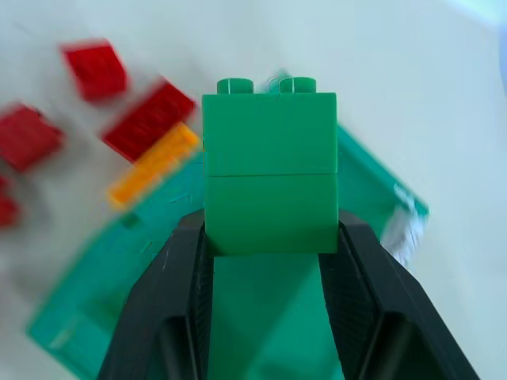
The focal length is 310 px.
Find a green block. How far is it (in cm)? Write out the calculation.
Position in the image: (270, 214)
Edges: (206, 216), (337, 213)
Size in pixels = sqrt((337 - 206)**2 + (216 - 213)**2) = 131 px
Physical size ~ 3.2 cm
Distance from the camera = focal length * physical size / size in pixels = 310 * 3.2 / 131 = 7.6 cm
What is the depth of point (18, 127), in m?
0.165
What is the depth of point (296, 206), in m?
0.076
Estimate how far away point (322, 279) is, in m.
0.093
